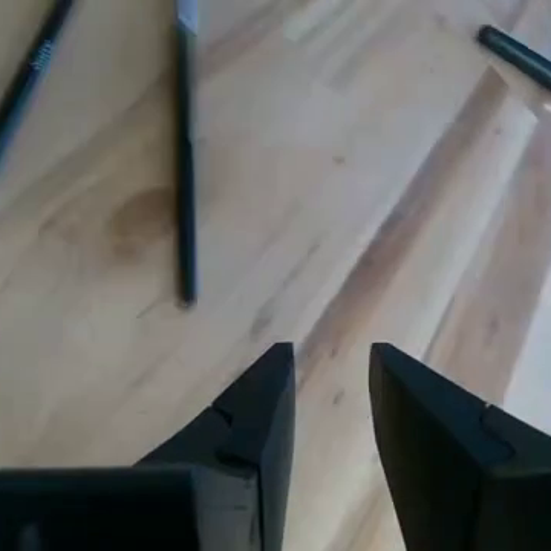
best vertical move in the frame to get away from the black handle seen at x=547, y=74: down
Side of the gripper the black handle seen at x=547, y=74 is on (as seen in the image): right
